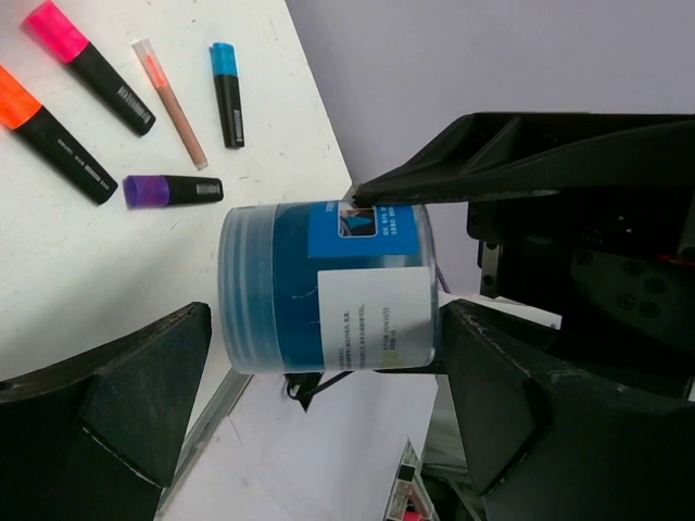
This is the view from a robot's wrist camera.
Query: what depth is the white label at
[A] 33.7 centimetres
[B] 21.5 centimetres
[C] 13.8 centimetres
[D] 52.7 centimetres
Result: C
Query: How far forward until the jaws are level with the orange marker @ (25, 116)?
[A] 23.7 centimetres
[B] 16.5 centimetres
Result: B
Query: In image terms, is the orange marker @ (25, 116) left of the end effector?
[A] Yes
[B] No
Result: A
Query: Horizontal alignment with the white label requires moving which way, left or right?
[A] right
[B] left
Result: A
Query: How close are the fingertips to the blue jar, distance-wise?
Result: 1.8 centimetres
